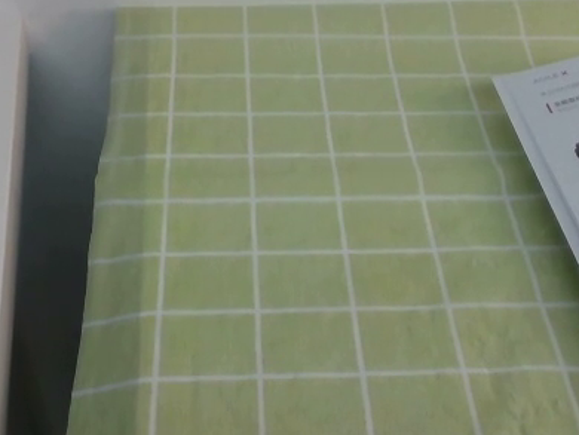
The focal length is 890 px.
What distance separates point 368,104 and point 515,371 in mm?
216

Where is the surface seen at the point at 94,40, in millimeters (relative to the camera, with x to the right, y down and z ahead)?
(-141, -128, 659)

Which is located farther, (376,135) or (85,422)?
(376,135)

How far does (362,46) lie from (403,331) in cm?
24.9

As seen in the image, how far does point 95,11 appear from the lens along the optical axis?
0.642 m

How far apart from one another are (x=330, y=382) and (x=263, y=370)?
32 millimetres

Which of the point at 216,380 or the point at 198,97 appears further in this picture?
the point at 198,97

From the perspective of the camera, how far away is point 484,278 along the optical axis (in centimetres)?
46.5

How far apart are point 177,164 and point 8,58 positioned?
0.159 meters

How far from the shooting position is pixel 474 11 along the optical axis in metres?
0.648

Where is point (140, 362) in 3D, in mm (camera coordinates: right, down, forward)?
(-70, 69, 421)

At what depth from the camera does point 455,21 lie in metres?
0.639

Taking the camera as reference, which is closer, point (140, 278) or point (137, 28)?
point (140, 278)

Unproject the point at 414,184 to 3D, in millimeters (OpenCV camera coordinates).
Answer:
(72, -19, 517)

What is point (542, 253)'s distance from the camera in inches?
18.85

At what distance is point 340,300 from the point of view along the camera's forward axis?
45.2 centimetres

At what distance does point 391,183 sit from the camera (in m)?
0.517

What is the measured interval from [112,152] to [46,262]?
0.306 m

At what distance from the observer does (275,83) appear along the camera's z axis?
585 millimetres

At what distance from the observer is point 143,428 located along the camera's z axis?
39.6 centimetres

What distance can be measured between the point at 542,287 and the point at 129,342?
21.1cm
